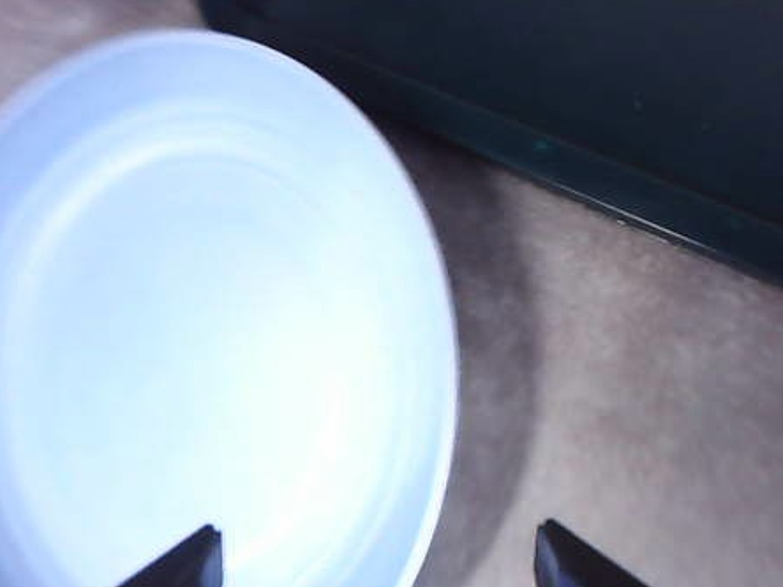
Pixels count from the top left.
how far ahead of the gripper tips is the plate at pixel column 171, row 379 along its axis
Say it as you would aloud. Twelve centimetres
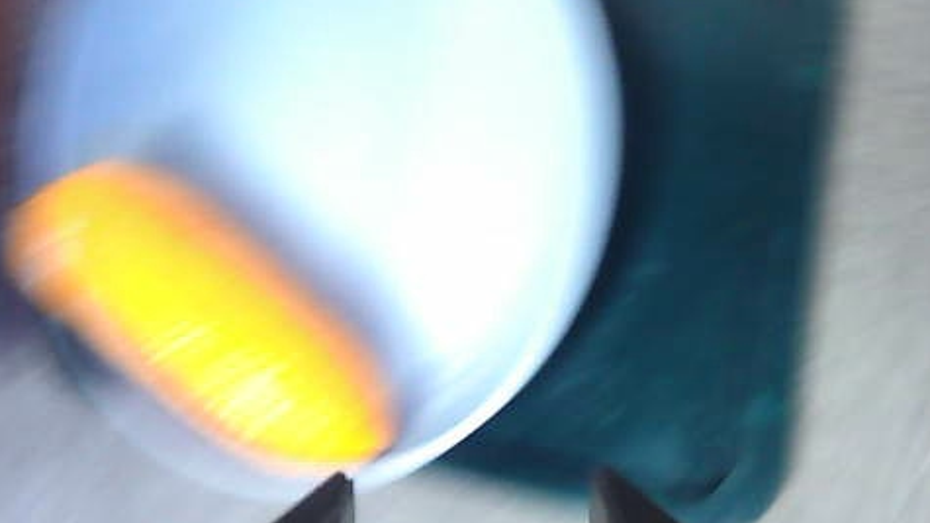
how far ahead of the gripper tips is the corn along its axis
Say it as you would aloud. Thirteen centimetres
